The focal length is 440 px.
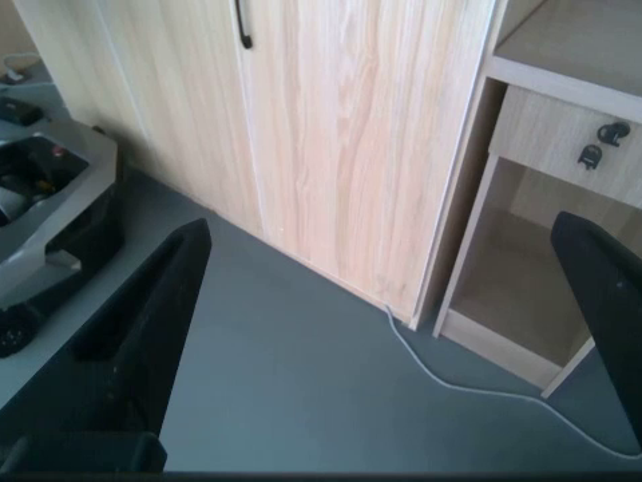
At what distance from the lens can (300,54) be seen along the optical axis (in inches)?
28.66

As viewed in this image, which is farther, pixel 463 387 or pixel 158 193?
pixel 158 193

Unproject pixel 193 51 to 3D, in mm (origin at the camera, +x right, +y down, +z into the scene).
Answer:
(-244, -363, 872)

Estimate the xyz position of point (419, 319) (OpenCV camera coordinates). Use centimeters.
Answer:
(22.6, 18.0, 101.2)

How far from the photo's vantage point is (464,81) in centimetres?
59.7

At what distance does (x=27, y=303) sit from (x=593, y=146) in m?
1.111

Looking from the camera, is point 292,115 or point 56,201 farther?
point 56,201

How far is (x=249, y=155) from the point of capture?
3.178 ft

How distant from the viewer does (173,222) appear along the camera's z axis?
1.241m

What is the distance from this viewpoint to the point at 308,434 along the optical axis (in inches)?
35.91

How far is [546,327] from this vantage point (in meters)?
0.929

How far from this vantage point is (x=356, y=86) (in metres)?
0.702

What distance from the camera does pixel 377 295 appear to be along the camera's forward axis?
3.317 feet

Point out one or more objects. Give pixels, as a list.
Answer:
- cable [472, 390]

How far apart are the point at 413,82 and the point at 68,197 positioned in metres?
0.814

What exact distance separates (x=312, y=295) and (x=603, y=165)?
0.719m

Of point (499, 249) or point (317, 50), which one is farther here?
point (499, 249)

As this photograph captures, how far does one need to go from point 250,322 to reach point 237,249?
0.229m
